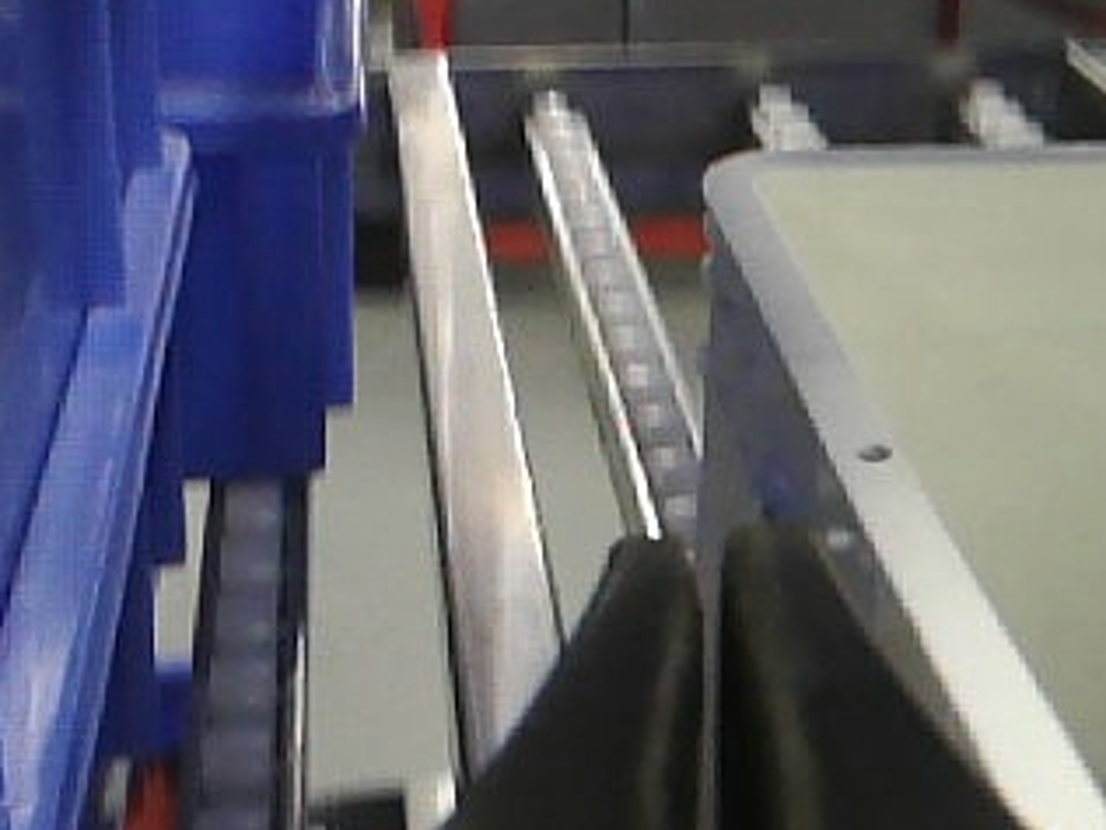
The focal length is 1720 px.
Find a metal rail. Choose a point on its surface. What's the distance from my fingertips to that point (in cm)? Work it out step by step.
Where the fingertips would meet: pixel (711, 644), depth ~ 12.0 cm
Metal rail: pixel (638, 397), depth ~ 78.9 cm
Forward = object depth - fingertip depth = 78.9 - 12.0 = 66.9 cm
Right of the fingertips ~ -3.2 cm
Down from the fingertips ~ 5.4 cm
Straight-line distance = sqrt(forward**2 + right**2 + down**2) = sqrt(66.9**2 + (-3.2)**2 + 5.4**2) = 67.2 cm
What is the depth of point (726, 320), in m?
0.433
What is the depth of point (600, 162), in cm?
102.3
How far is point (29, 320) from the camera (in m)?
0.395
